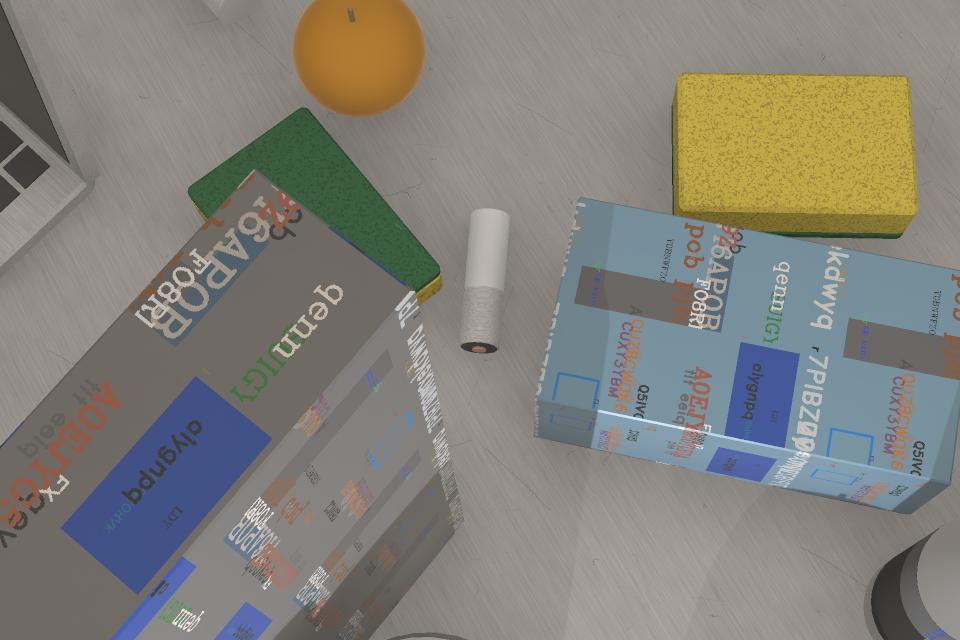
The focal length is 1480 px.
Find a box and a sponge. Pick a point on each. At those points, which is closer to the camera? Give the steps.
Box: at (754, 357), depth ≈ 60.5 cm
Sponge: at (795, 153), depth ≈ 67.0 cm
Compare the depths: 60.5 < 67.0
Answer: box
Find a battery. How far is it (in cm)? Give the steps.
Pixel: (484, 281)
Opposite edges: (478, 352), (490, 208)
Apparent size = sqrt((490 - 478)^2 + (352 - 208)^2) = 144 px
Physical size ≈ 6.8 cm
Distance = focal length * physical size / apparent size = 1480 * 6.8 / 144 = 69.9 cm
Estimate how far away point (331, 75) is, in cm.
67.2
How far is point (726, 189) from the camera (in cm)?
66.5
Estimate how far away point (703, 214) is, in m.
0.668
